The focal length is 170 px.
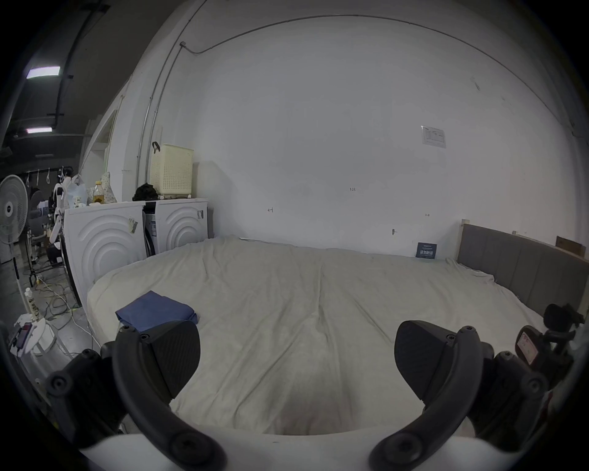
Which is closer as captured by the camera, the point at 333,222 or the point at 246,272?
the point at 246,272

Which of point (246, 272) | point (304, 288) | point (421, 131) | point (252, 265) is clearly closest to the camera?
point (304, 288)

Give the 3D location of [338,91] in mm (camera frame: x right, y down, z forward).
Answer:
(356, -1191, 1084)

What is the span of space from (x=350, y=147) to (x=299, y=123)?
0.46 metres

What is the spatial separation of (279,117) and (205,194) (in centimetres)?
102.9

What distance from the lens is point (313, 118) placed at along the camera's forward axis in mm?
1192

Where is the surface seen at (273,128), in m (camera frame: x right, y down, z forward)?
(-0.184, -0.910, 1.299)

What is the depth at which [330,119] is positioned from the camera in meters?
1.16

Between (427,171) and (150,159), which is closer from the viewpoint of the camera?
(427,171)

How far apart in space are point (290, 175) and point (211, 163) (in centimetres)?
86.8

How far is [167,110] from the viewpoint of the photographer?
1.42m

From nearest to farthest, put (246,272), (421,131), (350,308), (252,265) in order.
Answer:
(350,308) → (246,272) → (252,265) → (421,131)

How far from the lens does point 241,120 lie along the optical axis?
53.61 inches

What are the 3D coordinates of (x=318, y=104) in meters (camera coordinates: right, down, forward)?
(0.193, -1.077, 1.154)

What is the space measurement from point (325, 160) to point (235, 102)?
112.6cm

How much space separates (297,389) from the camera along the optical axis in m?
0.25

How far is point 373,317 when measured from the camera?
1.529 feet

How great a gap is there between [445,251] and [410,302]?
948 mm

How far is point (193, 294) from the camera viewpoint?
53.0cm

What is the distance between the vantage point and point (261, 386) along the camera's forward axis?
9.80 inches

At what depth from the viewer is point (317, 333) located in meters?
0.41

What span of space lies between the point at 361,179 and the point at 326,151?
0.34 meters

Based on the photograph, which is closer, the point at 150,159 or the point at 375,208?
the point at 375,208
